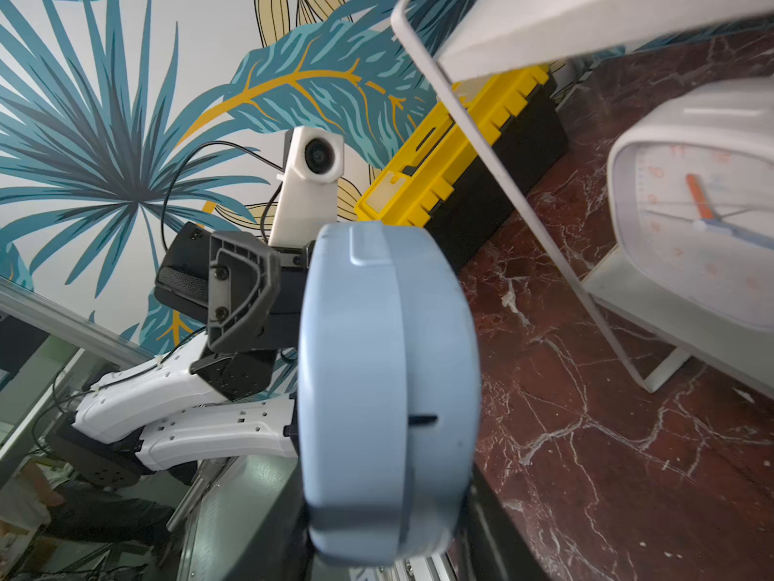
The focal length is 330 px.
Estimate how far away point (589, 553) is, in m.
0.276
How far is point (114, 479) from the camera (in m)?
0.400
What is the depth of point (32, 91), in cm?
46.2
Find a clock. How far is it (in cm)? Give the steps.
Location: (730, 174)
Endpoints: (731, 81), (731, 320)
Apparent size = 320 − 81 = 239 px
Physical size ≈ 9.8 cm
Depth = focal length × physical size ÷ apparent size = 330 × 9.8 ÷ 239 = 13.5 cm
